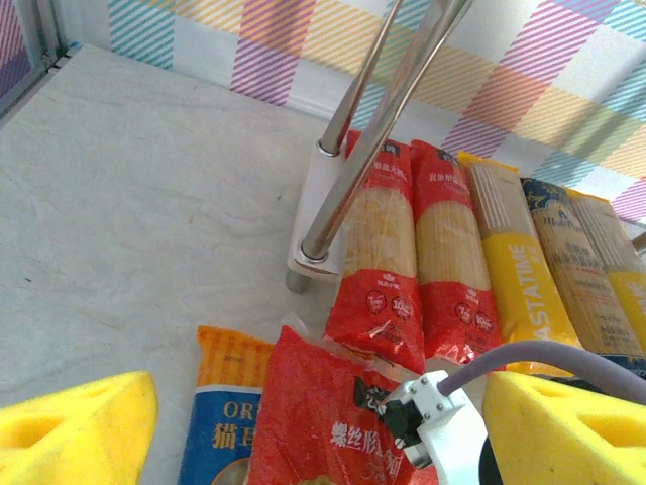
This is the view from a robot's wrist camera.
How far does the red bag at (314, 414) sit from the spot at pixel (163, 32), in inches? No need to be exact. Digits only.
21
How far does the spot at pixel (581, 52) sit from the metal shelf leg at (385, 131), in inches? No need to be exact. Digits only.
18
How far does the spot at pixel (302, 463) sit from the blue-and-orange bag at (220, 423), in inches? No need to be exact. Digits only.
3
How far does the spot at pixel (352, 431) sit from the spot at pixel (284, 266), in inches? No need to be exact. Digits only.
8
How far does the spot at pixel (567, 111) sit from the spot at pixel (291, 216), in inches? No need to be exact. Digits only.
18
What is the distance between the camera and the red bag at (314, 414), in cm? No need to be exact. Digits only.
27
